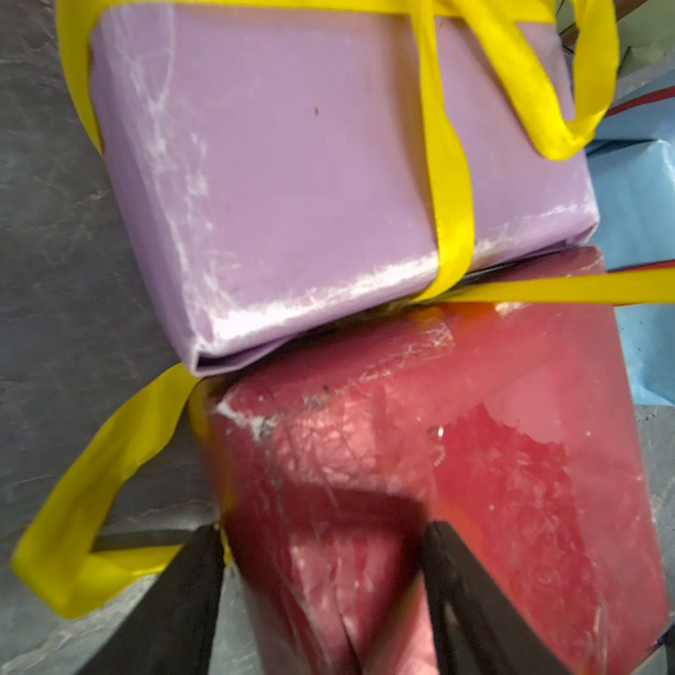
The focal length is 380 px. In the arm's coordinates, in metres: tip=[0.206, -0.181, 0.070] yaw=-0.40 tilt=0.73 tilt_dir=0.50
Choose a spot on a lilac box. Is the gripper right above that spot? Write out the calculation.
Lilac box: at (257, 111)
Going straight down, the gripper lands at: (312, 546)
Gap right in the picture ≈ -0.022 m
Gap up in the picture ≈ 0.091 m
Picture right, in the arm's axes = (cos(yaw), sin(yaw)) = (cos(-0.40), sin(-0.40)) = (0.921, -0.389)
Picture up, in the arm's axes = (-sin(yaw), cos(yaw)) = (0.389, 0.921)
Move = gap right × picture right + gap up × picture up = -0.022 × (0.921, -0.389) + 0.091 × (0.389, 0.921) = (0.015, 0.092) m
Goal = tip + move = (0.206, -0.181) + (0.015, 0.092) = (0.221, -0.089) m
Length of the move = √(0.015² + 0.092²) = 0.093 m
Lined up (within 0.02 m)? 0.093 ≥ 0.02, so no
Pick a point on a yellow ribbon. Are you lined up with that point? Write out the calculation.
Yellow ribbon: at (73, 577)
Going straight down, the gripper lands at: (312, 546)
Gap right in the picture ≈ -0.053 m
Gap up in the picture ≈ -0.018 m
Picture right, in the arm's axes = (cos(yaw), sin(yaw)) = (cos(-0.40), sin(-0.40)) = (0.921, -0.389)
Picture up, in the arm's axes = (-sin(yaw), cos(yaw)) = (0.389, 0.921)
Move = gap right × picture right + gap up × picture up = -0.053 × (0.921, -0.389) + (-0.018) × (0.389, 0.921) = (-0.056, 0.004) m
Goal = tip + move = (0.206, -0.181) + (-0.056, 0.004) = (0.150, -0.177) m
Length of the move = √((-0.056)² + 0.004²) = 0.056 m
Lined up (within 0.02 m)? 0.056 ≥ 0.02, so no
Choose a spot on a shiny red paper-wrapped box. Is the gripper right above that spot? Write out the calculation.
Shiny red paper-wrapped box: at (456, 413)
Going straight down, the gripper lands at: (312, 546)
Gap right in the picture ≈ 0.032 m
Gap up in the picture ≈ 0.031 m
Picture right, in the arm's axes = (cos(yaw), sin(yaw)) = (cos(-0.40), sin(-0.40)) = (0.921, -0.389)
Picture up, in the arm's axes = (-sin(yaw), cos(yaw)) = (0.389, 0.921)
Move = gap right × picture right + gap up × picture up = 0.032 × (0.921, -0.389) + 0.031 × (0.389, 0.921) = (0.042, 0.016) m
Goal = tip + move = (0.206, -0.181) + (0.042, 0.016) = (0.248, -0.165) m
Length of the move = √(0.042² + 0.016²) = 0.045 m
Lined up (within 0.02 m)? 0.045 ≥ 0.02, so no
